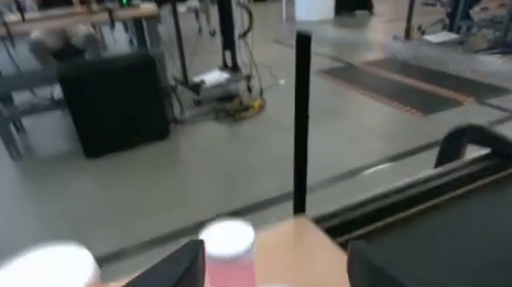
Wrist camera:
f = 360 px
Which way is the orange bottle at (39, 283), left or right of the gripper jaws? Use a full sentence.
The lateral correction needed for the orange bottle at (39, 283) is to the left.
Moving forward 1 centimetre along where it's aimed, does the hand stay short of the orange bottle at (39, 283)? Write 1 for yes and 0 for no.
1
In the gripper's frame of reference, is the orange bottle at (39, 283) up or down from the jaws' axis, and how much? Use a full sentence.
The TCP, moving up or down in the gripper's own frame to center on the orange bottle at (39, 283), needs to go 2.8 cm down.
